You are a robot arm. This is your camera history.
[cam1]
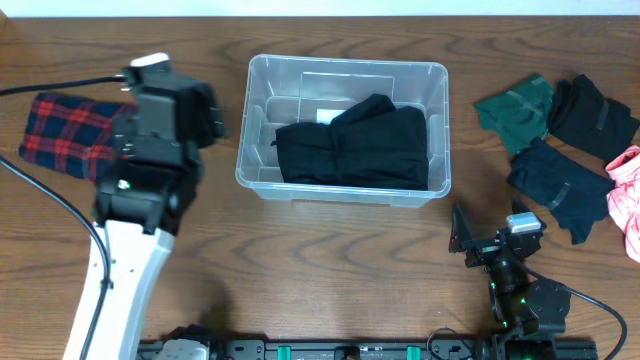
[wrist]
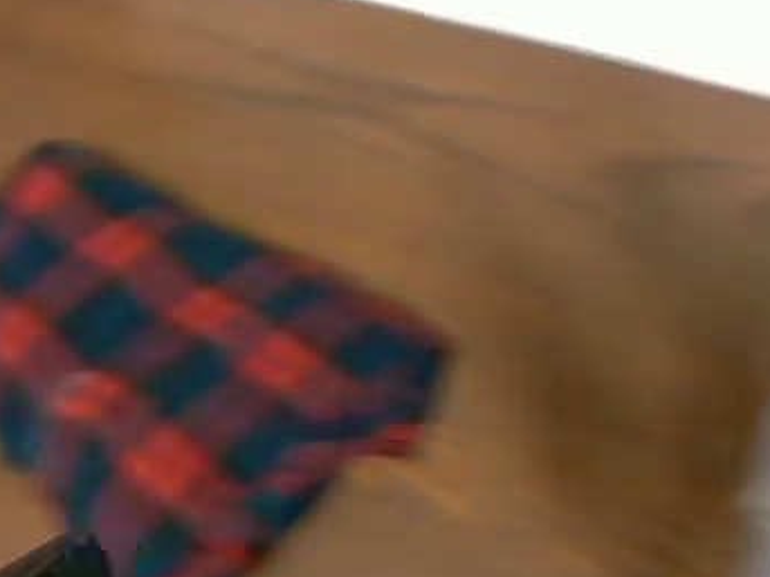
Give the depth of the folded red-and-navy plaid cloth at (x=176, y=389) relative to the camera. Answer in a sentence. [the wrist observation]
Relative to the camera, the folded red-and-navy plaid cloth at (x=176, y=389) sits at a depth of 38.0 cm.
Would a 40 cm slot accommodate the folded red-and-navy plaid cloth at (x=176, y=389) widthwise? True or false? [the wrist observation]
True
